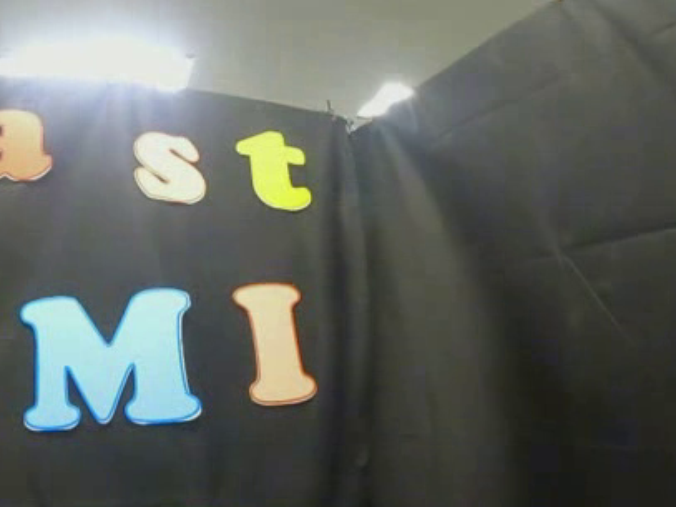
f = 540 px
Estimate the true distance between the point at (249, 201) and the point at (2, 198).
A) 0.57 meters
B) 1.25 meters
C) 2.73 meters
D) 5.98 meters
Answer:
A
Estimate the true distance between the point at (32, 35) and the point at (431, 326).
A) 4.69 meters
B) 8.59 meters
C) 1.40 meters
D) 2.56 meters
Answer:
D
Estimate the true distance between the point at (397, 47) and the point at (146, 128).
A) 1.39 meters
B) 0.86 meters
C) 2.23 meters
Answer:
C
